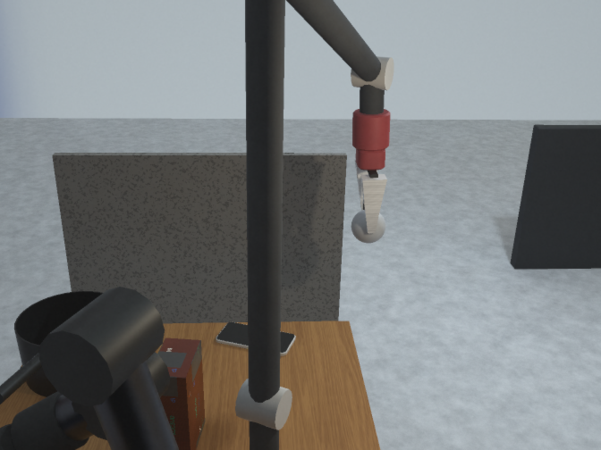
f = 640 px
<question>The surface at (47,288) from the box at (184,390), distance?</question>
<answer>78.9 in.</answer>
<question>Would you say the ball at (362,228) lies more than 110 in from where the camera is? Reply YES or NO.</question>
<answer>NO.</answer>
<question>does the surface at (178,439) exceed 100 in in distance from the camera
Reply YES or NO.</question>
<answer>NO.</answer>
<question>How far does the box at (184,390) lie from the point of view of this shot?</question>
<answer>38.0 in.</answer>
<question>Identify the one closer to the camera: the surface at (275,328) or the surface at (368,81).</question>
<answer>The surface at (275,328).</answer>
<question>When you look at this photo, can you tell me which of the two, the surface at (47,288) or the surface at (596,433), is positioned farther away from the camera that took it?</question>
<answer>The surface at (47,288).</answer>
